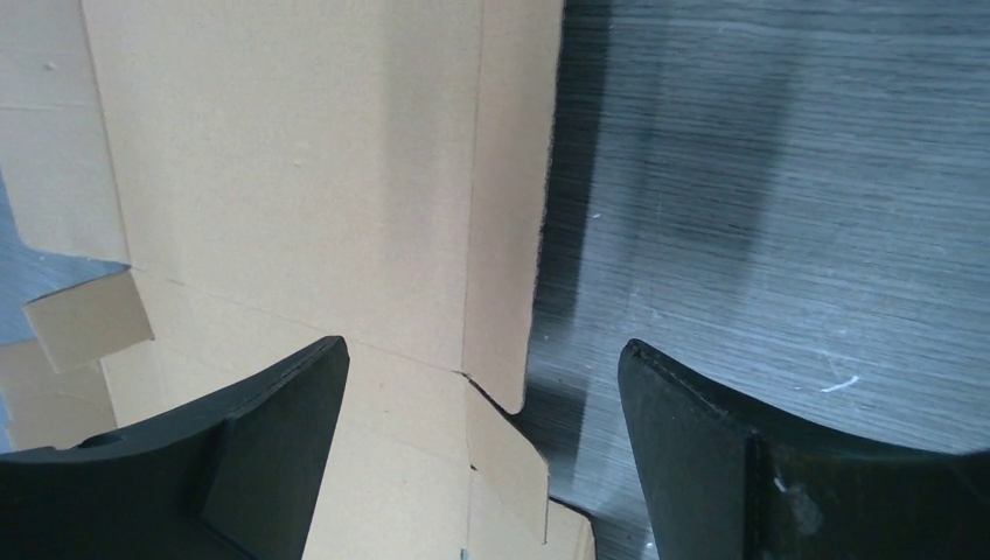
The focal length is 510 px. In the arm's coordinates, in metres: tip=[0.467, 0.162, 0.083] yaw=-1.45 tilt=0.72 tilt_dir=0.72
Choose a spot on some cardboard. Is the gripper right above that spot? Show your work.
Cardboard: pixel (328, 128)
Where the gripper would land: (516, 317)
Gap right in the image ≈ -0.108 m
Gap up in the image ≈ 0.062 m
Image right, in the arm's axes = (cos(yaw), sin(yaw)) = (cos(-1.45), sin(-1.45)) = (0.121, -0.993)
Image up, in the arm's axes = (-sin(yaw), cos(yaw)) = (0.993, 0.121)
Move = gap right × image right + gap up × image up = -0.108 × (0.121, -0.993) + 0.062 × (0.993, 0.121) = (0.048, 0.115) m
New position = tip + move = (0.467, 0.162) + (0.048, 0.115) = (0.515, 0.277) m
Length of the move = √(0.048² + 0.115²) = 0.125 m
Lined up (within 0.02 m)? 0.125 ≥ 0.02, so no
